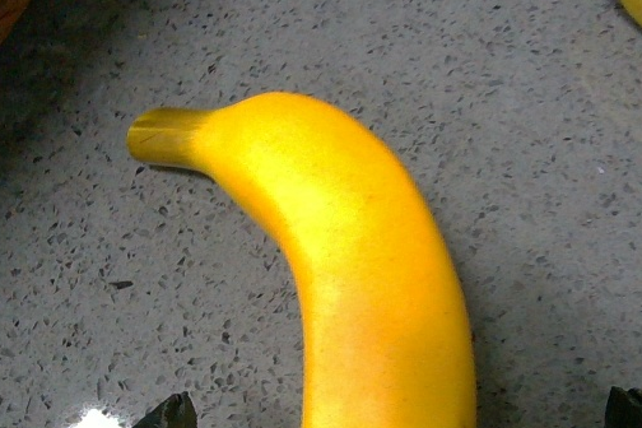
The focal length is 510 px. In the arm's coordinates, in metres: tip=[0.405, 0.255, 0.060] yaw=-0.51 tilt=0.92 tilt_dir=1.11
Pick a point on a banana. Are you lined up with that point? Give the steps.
Banana: pixel (368, 336)
Going straight down, the gripper lands at: (383, 404)
Offset right in the picture ~ -0.002 m
Offset up in the picture ~ 0.012 m
Picture right, in the arm's axes = (cos(yaw), sin(yaw)) = (cos(-0.51), sin(-0.51)) = (0.873, -0.488)
Picture up, in the arm's axes = (-sin(yaw), cos(yaw)) = (0.488, 0.873)
Move = offset right * picture right + offset up * picture up = -0.002 * (0.873, -0.488) + 0.012 * (0.488, 0.873) = (0.004, 0.011) m
New position = tip + move = (0.405, 0.255) + (0.004, 0.011) = (0.409, 0.266) m
Length of the move = sqrt(0.004**2 + 0.011**2) = 0.012 m
Lined up (within 0.02 m)? 0.012 < 0.02, so yes
